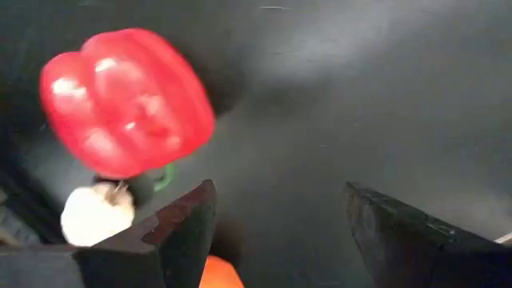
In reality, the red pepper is 79 mm wide.
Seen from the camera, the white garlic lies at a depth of 180 mm.
